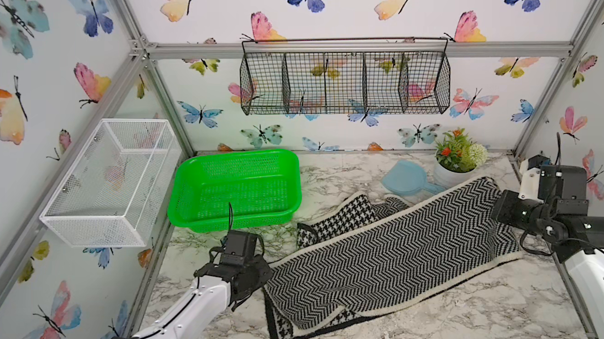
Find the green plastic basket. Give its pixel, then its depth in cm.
(214, 191), 112.3 cm
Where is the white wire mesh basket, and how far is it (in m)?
(119, 176), 0.779 m
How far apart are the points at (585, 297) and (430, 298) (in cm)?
42.5
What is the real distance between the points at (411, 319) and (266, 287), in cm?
37.4
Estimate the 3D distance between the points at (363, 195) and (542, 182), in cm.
52.9
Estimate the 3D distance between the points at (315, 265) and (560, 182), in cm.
59.2
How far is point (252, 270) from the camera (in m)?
0.757
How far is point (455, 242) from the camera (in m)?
0.824
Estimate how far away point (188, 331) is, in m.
0.488
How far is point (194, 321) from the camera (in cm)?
50.0
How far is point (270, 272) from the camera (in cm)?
80.3
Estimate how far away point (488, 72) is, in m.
1.038
